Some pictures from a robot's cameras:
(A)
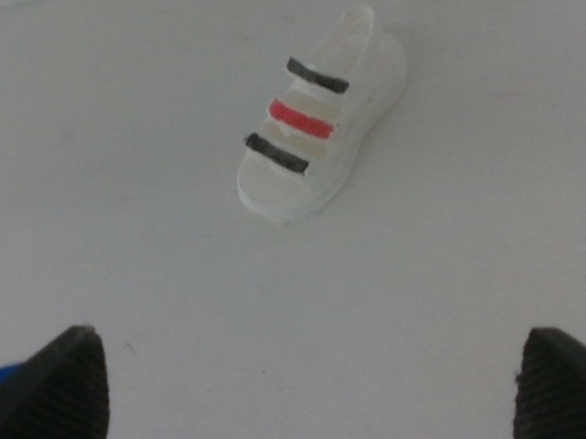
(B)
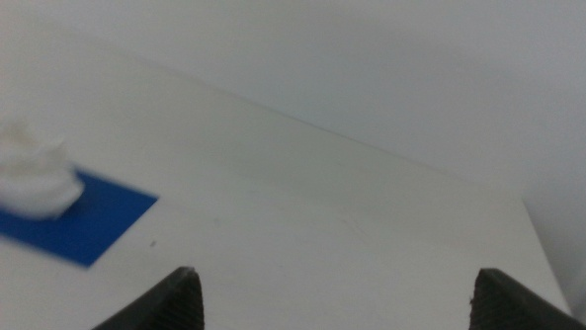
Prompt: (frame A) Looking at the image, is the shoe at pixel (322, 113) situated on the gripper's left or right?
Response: Right

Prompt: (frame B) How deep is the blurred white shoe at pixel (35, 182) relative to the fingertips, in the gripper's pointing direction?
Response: ~20.7cm

